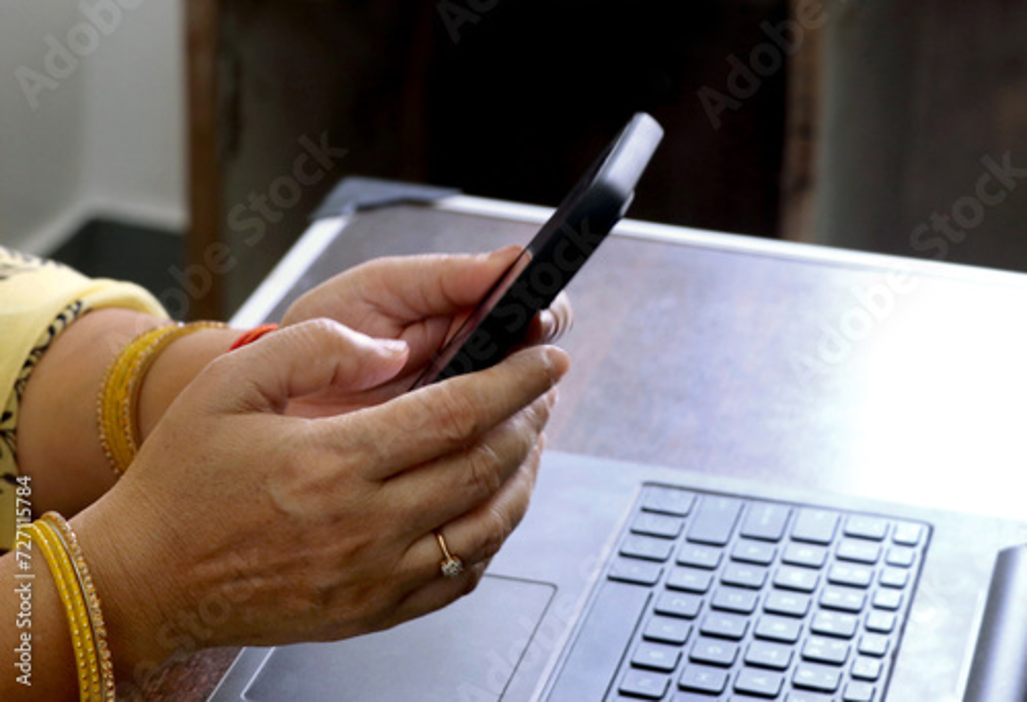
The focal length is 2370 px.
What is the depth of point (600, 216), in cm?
74.0
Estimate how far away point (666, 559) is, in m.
0.830
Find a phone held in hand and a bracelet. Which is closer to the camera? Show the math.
Phone held in hand: pixel (551, 255), depth ~ 74.1 cm
Bracelet: pixel (130, 388), depth ~ 91.6 cm
Depths: 74.1 < 91.6
Closer to the camera: phone held in hand
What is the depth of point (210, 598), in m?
0.759
